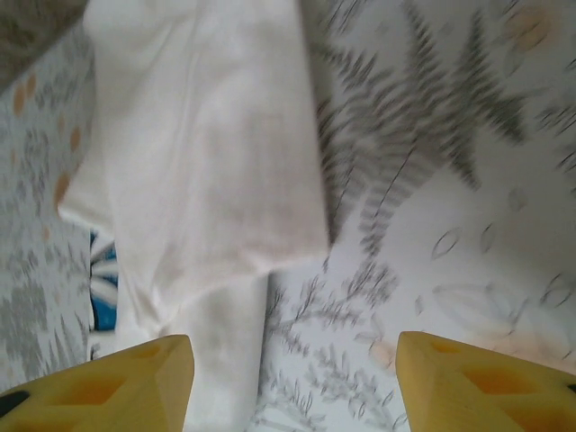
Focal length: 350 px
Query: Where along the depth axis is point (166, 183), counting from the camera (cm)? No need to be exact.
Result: about 19 centimetres
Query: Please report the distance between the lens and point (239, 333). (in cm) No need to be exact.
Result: about 16 centimetres
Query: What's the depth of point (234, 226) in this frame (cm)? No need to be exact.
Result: about 15 centimetres
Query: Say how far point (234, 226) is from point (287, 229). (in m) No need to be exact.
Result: about 0.02 metres
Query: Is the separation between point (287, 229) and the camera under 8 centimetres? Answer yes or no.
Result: no
